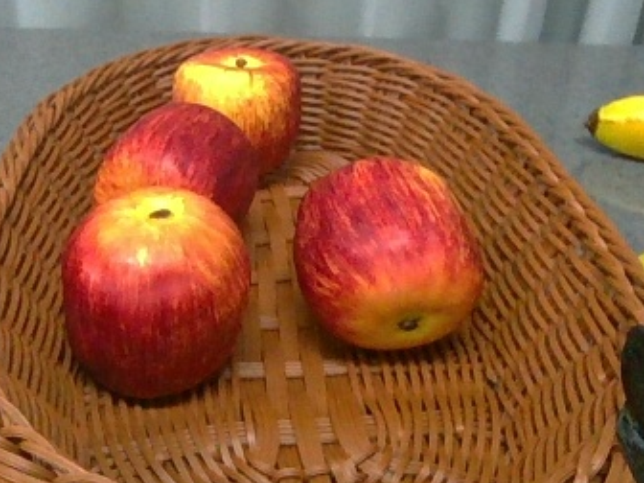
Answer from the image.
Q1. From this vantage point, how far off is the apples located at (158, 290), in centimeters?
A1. 24.7 cm

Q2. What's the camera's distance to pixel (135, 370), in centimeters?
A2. 25.7 cm

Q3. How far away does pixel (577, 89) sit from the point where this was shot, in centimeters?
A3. 60.2 cm

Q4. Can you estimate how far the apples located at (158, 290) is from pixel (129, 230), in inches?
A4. 0.9 in

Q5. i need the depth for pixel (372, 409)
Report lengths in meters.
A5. 0.286 m

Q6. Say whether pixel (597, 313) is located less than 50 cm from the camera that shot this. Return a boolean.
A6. true

